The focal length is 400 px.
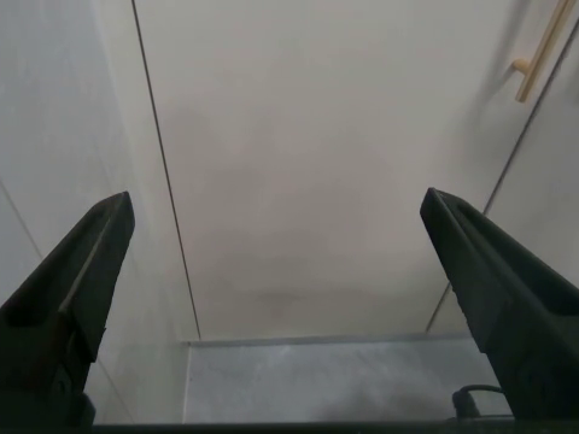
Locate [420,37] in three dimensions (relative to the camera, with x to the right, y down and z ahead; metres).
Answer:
(0.118, -0.164, 0.373)

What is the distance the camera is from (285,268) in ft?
1.88

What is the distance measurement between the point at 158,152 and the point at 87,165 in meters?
0.12

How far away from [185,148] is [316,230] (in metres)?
0.21

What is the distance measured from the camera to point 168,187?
0.45m

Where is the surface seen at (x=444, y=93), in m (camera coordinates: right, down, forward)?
(0.155, -0.125, 0.414)

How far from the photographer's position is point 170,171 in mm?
439

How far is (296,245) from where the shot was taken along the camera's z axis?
541 mm

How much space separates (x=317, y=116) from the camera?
41.5 cm

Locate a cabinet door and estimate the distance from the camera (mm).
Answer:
(325, 181), 473 mm

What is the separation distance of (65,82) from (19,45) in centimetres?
5.4

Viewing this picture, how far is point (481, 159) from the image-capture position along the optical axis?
47.4 cm

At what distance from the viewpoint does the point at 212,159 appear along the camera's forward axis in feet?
1.43

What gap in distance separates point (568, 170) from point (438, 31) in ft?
0.84

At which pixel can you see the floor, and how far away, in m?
(325,374), 0.765 m

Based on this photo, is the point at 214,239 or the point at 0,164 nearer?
the point at 0,164

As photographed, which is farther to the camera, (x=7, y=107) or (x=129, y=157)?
(x=129, y=157)

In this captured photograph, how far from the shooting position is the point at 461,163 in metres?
0.48

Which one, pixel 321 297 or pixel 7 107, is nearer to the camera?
pixel 7 107
